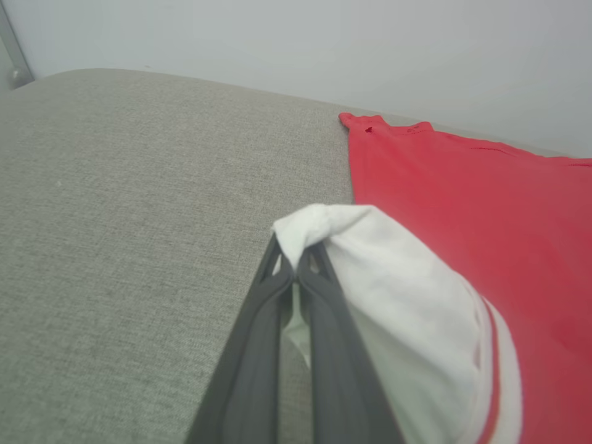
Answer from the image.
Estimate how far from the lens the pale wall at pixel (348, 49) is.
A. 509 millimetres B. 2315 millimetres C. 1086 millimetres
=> A. 509 millimetres
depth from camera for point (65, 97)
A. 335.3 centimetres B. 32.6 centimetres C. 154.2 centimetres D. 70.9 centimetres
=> B. 32.6 centimetres
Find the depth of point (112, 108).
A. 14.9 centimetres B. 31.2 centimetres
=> B. 31.2 centimetres
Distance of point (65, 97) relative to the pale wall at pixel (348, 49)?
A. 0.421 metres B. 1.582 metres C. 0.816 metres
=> A. 0.421 metres
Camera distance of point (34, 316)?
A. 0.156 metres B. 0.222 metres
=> A. 0.156 metres
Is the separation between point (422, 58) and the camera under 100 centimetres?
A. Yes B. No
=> A. Yes
